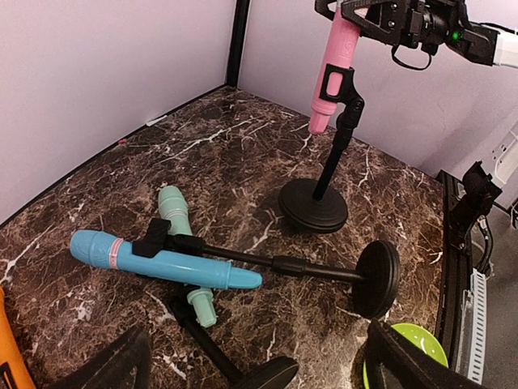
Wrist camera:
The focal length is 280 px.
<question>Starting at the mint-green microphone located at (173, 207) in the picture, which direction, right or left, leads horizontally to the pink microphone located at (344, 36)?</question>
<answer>right</answer>
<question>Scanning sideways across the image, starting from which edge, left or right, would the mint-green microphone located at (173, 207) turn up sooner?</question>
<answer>left</answer>
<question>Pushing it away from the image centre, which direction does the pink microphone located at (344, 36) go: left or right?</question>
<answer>right</answer>
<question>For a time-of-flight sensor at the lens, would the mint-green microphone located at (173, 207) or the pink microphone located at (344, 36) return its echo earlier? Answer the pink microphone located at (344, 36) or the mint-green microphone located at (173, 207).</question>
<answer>the pink microphone</answer>
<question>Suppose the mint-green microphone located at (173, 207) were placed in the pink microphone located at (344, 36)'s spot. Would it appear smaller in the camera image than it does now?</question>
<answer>no</answer>
